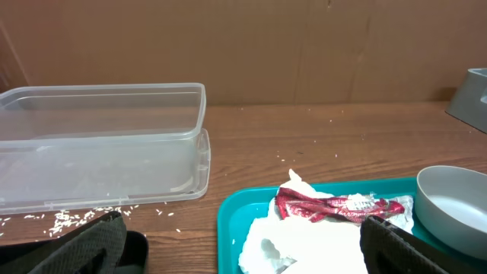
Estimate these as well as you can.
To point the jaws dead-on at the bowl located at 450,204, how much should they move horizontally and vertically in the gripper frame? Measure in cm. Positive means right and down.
[27.4, 15.0]

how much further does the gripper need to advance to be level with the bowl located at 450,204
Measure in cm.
18.3

